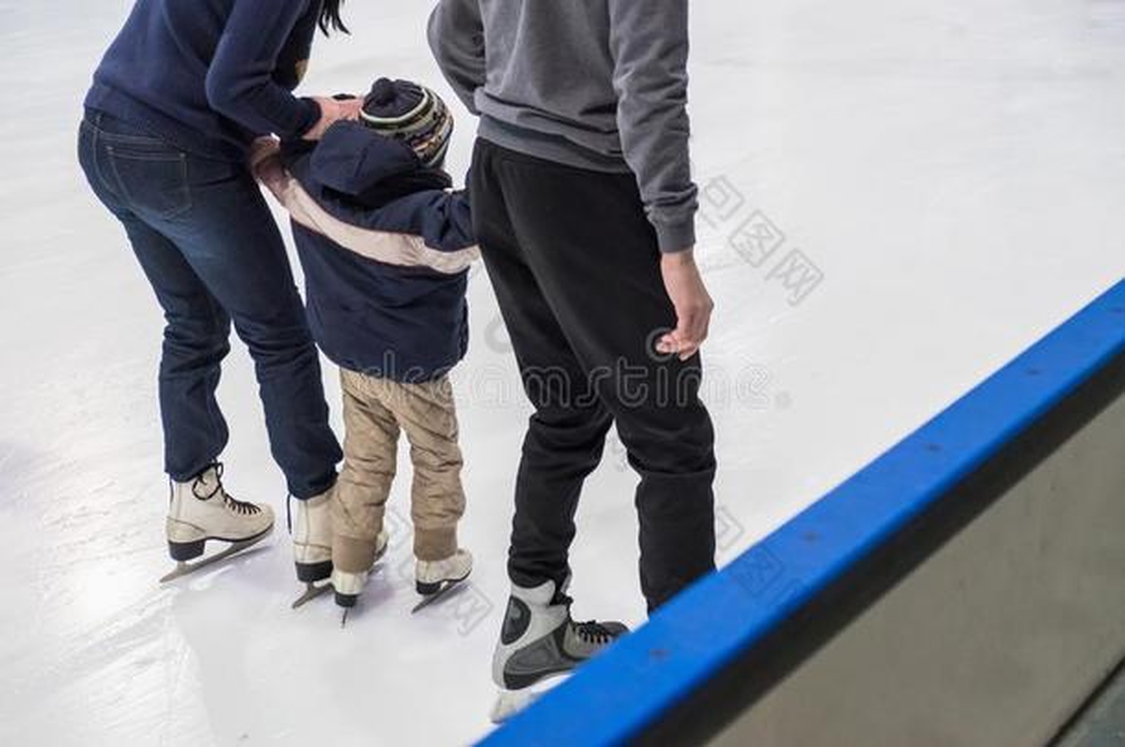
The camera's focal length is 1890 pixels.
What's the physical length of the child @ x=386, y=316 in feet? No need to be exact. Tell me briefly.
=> Around 3 feet, longest side.
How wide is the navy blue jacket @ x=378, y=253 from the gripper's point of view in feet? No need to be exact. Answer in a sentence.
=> I'd say 1 foot.
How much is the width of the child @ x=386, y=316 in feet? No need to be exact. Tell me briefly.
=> Something like 1 foot.
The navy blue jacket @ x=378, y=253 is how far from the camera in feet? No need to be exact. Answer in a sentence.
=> The camera is 11 feet from the navy blue jacket @ x=378, y=253.
